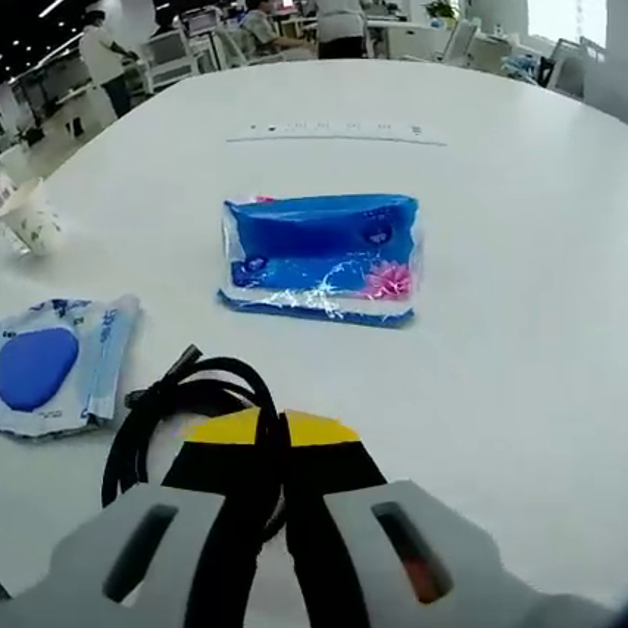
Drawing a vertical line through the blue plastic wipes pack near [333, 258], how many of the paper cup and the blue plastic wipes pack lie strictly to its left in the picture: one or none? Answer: One
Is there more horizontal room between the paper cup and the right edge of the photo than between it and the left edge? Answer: Yes
